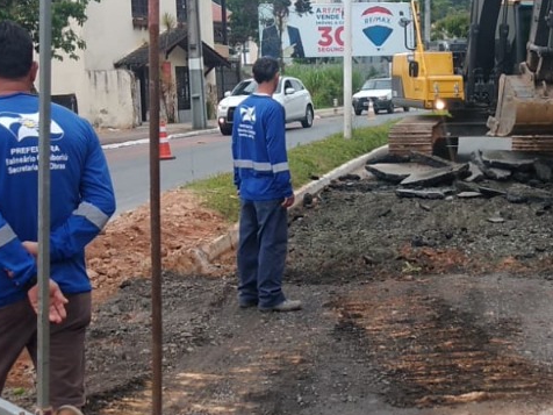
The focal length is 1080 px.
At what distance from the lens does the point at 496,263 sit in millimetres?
9092

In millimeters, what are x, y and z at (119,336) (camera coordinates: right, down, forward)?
(-981, 820, 7154)

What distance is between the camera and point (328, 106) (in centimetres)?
5509

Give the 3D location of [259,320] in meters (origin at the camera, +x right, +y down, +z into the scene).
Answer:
(-0.11, 0.78, 7.58)

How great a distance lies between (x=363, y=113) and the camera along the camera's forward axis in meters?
46.1

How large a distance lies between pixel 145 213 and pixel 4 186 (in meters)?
7.50

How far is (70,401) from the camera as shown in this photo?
4189mm

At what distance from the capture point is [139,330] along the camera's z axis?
7278mm

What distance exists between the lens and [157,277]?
9.56 feet

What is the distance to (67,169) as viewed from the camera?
4067 millimetres

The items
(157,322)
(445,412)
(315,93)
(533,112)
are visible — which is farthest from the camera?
(315,93)

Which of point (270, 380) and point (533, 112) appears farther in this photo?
point (533, 112)

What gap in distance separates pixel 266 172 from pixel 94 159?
3.68 meters

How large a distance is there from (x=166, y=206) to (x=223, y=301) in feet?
11.5

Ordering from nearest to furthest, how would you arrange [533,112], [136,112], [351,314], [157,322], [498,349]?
1. [157,322]
2. [498,349]
3. [351,314]
4. [533,112]
5. [136,112]

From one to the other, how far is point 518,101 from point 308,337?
7.20 m

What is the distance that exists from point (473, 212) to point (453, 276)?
9.65 ft

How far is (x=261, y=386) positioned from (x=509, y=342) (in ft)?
5.23

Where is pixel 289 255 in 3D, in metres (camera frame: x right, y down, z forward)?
(0.13, 0.42, 9.75)

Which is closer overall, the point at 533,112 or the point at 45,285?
the point at 45,285

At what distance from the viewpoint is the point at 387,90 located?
152 ft

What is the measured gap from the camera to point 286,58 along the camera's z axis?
67.6 m

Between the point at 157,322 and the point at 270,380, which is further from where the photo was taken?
the point at 270,380
